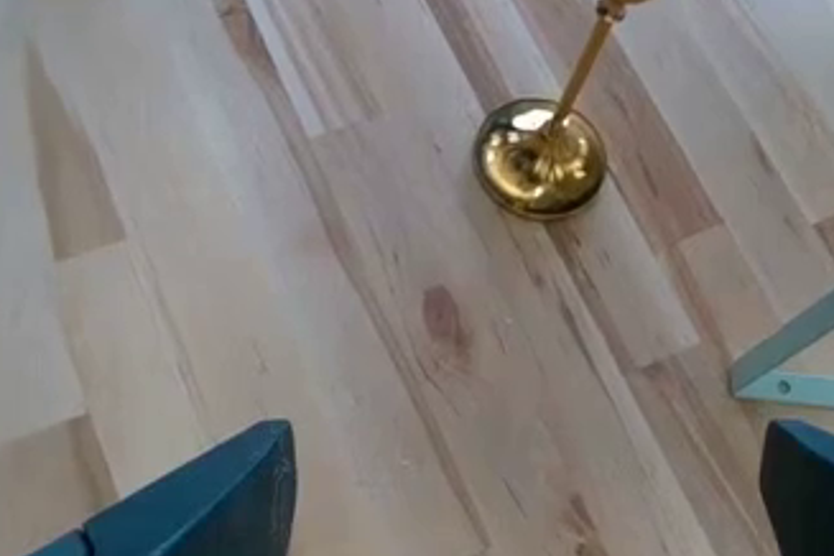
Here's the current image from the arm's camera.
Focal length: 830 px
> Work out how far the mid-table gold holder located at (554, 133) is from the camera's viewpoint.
15.6in
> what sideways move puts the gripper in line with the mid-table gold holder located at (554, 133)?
right by 1.2in
